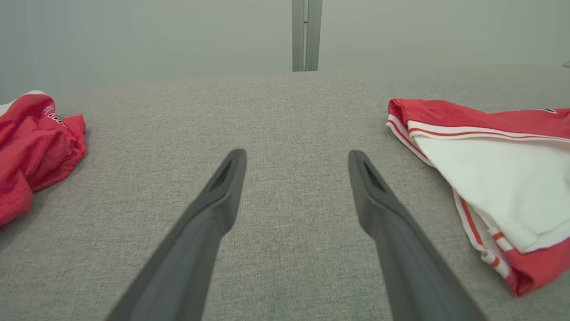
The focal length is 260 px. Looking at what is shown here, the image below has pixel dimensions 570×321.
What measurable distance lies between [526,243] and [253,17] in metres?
0.691

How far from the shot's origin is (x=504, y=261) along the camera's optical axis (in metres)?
0.164

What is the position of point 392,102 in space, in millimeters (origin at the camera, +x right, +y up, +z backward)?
(120, 65, -277)

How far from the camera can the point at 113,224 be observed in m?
0.202

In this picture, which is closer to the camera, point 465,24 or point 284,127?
point 284,127

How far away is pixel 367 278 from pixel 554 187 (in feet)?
0.568

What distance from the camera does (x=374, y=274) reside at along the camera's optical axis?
0.569ft

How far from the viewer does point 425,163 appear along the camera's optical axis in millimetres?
241

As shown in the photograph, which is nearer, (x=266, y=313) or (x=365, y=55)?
(x=266, y=313)

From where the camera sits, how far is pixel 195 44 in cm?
67.0

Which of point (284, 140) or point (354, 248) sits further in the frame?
point (284, 140)

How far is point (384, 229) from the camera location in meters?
0.078

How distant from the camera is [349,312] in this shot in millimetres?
160

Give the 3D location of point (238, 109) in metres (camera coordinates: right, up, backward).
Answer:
(-0.060, 0.065, -0.322)

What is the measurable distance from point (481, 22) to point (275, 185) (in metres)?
0.889

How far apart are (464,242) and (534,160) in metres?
0.110

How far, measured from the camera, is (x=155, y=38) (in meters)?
0.648

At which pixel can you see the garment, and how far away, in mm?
(505,184), 199 mm
